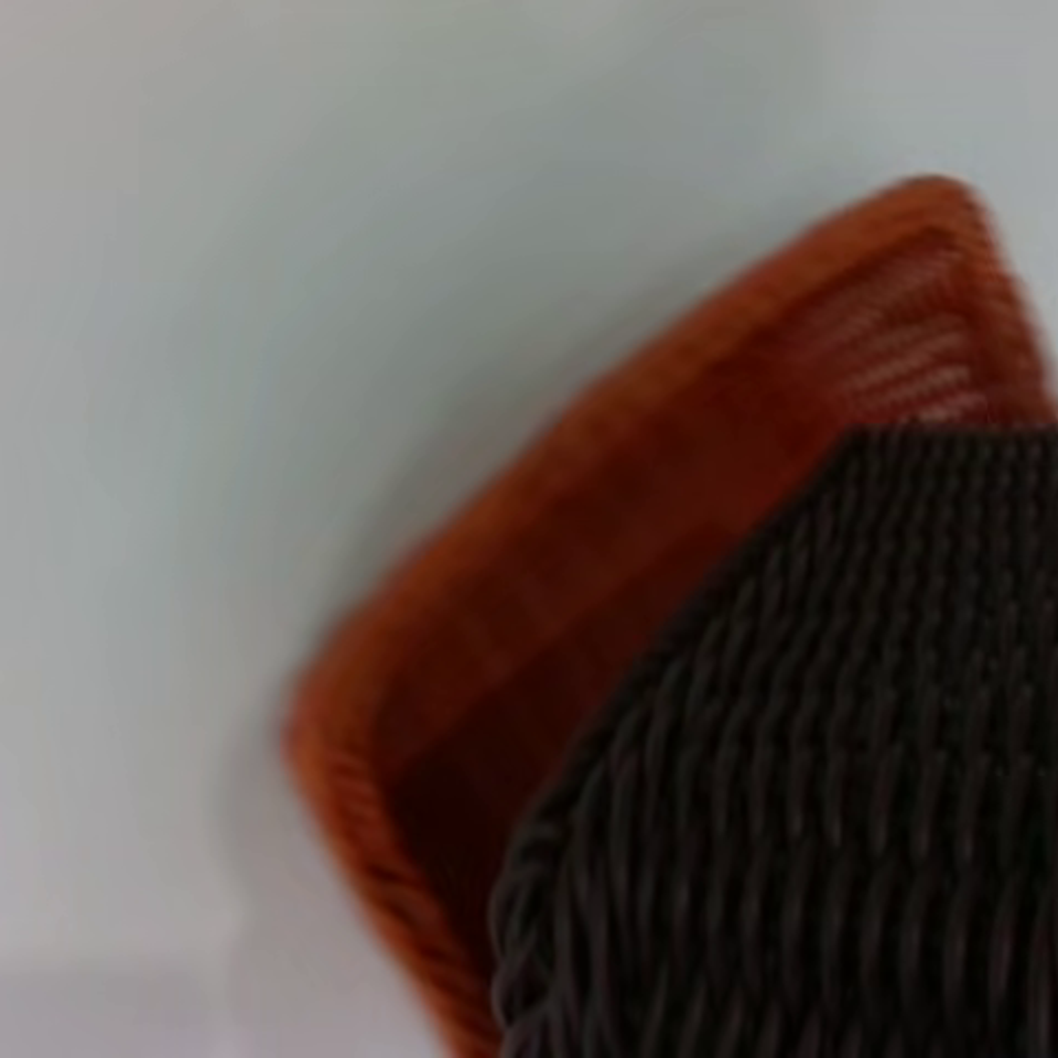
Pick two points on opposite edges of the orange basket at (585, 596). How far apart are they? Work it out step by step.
Real size: about 30.3 cm
Edge pixels: (362, 902), (977, 202)
Size in the image = sqrt((977 - 362)^2 + (902 - 202)^2) = 932 px
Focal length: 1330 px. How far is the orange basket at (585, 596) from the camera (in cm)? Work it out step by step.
Distance from the camera = focal length * real size / size in the image = 1330 * 30.3 / 932 = 43.2 cm
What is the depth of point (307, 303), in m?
0.382
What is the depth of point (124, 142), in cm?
34.9
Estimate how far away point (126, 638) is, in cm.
35.0
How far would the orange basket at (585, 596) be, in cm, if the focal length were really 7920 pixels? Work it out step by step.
Distance from the camera = focal length * real size / size in the image = 7920 * 30.3 / 932 = 257.5 cm
